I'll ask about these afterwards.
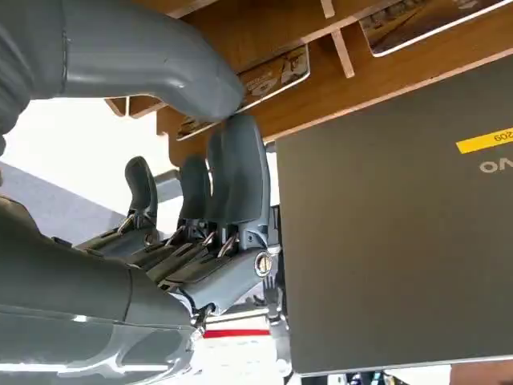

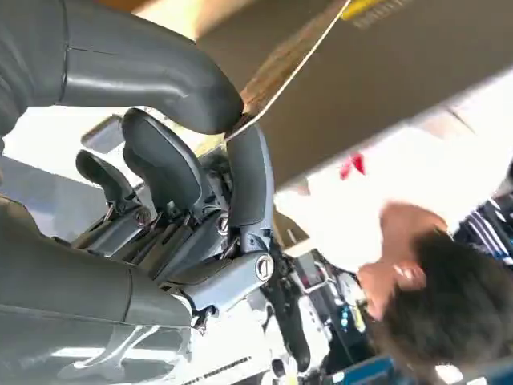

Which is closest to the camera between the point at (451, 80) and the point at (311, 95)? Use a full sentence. In the comparison between the point at (451, 80) and the point at (311, 95), the closer to the camera is the point at (451, 80).
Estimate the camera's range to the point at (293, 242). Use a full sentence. The depth of the point at (293, 242) is 2.50 m.
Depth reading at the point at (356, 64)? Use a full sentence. The distance between the lens and the point at (356, 64) is 0.30 m.
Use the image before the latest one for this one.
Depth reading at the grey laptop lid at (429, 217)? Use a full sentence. The grey laptop lid at (429, 217) is at a depth of 0.24 m.
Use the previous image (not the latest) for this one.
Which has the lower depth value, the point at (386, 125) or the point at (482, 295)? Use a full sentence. The point at (386, 125) and the point at (482, 295) differ in depth, and the closer of them is the point at (482, 295).
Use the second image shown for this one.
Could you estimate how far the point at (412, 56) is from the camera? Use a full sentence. The point at (412, 56) appears at a camera distance of 0.29 m.
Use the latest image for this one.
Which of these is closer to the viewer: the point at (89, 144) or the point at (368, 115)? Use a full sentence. Between the point at (89, 144) and the point at (368, 115), the one that comes first in depth is the point at (368, 115).
